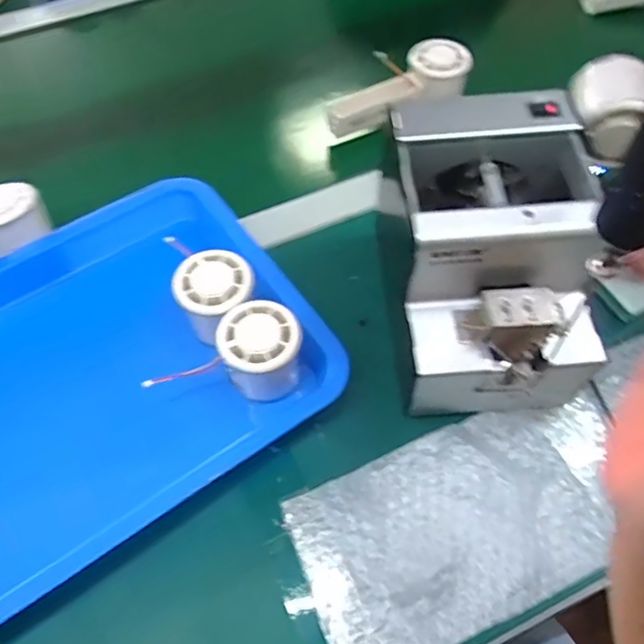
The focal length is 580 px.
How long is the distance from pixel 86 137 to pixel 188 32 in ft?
1.251

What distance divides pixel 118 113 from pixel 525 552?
4.749 feet

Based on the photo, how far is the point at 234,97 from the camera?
153.0cm

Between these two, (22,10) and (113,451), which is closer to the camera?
(113,451)

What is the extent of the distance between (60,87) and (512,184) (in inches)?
51.09

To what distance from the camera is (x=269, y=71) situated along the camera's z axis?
1528mm

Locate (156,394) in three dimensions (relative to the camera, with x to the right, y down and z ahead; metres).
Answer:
(-0.136, 0.060, 0.477)

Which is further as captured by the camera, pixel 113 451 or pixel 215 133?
pixel 215 133

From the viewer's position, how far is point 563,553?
386 mm

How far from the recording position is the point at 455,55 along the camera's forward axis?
1.886ft

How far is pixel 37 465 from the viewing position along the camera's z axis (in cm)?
44.1

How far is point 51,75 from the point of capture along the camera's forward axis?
53.19 inches

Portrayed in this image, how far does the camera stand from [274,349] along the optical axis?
16.01 inches

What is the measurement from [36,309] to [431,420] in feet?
1.065

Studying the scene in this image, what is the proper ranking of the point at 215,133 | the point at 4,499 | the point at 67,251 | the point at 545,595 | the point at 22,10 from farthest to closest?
the point at 215,133 > the point at 22,10 > the point at 67,251 > the point at 4,499 > the point at 545,595

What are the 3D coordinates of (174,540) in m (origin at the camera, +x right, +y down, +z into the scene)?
(-0.100, 0.148, 0.393)

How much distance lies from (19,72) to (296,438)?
127.5 centimetres

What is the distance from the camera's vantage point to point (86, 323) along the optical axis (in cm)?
47.8

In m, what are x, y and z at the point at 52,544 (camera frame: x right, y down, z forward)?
(-0.195, 0.161, 0.422)

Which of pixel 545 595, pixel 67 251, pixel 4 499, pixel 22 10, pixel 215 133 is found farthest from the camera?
pixel 215 133

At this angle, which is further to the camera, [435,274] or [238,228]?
[238,228]

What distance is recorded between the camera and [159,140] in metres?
1.550

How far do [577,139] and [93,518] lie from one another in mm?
437
